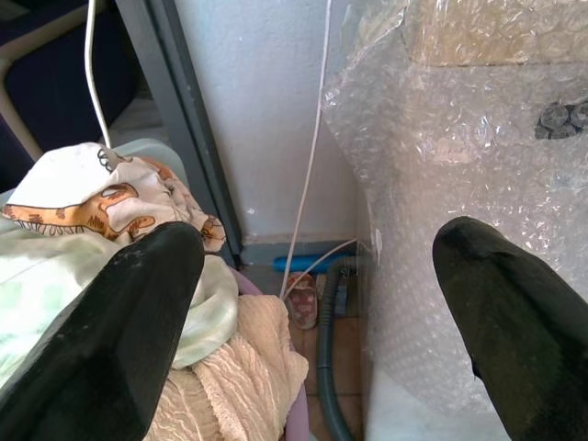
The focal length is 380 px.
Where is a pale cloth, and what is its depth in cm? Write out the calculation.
Location: (83, 188)
Edge pixels: (111, 240), (121, 156)
Size in pixels = sqrt((121 - 111)^2 + (240 - 156)^2) = 85 px
Physical size: about 6.3 cm
Distance = focal length * physical size / size in pixels = 380 * 6.3 / 85 = 28.2 cm
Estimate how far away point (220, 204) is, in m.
0.931
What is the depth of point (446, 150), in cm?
18.0
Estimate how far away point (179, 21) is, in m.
0.685
